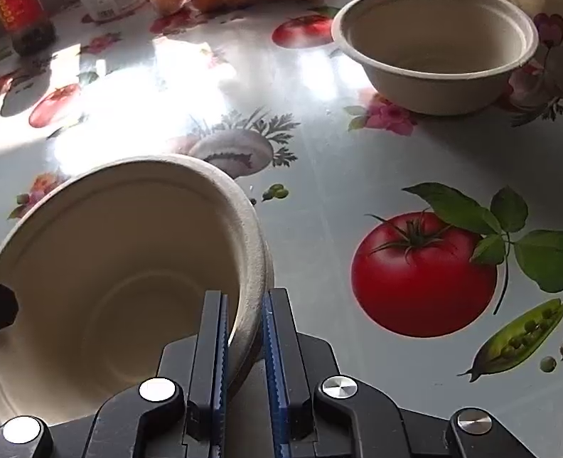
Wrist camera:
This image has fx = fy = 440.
Q: distance between pixel (x=387, y=284) and pixel (x=94, y=234)?
A) 210 millimetres B) 324 millimetres C) 88 millimetres D) 136 millimetres

D)

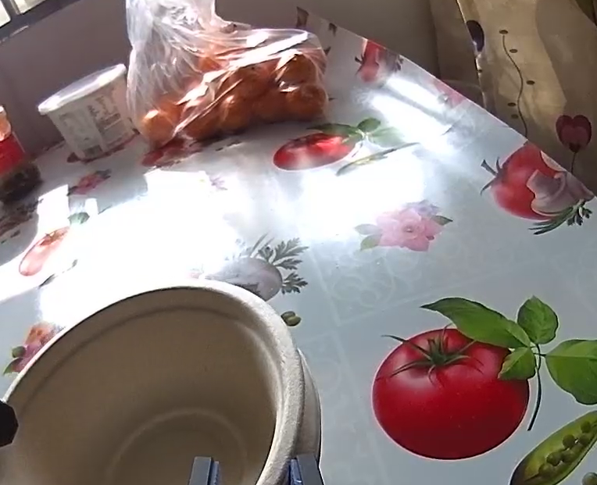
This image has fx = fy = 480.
Q: distance between pixel (x=84, y=57) and pixel (x=534, y=401)?
A) 743 millimetres B) 1396 millimetres C) 2623 millimetres D) 395 millimetres

A)

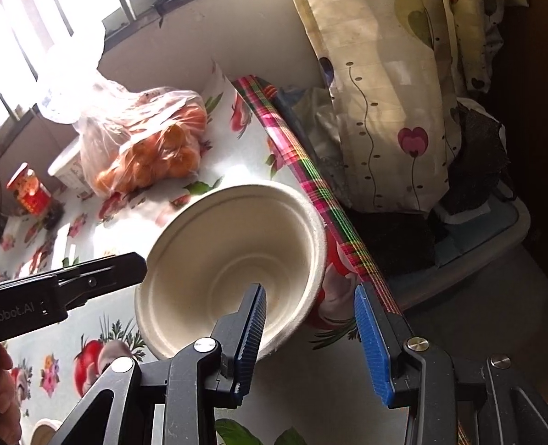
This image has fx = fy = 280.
Q: distance between pixel (x=398, y=214) and pixel (x=274, y=444)?
A) 887 millimetres B) 412 millimetres

B)

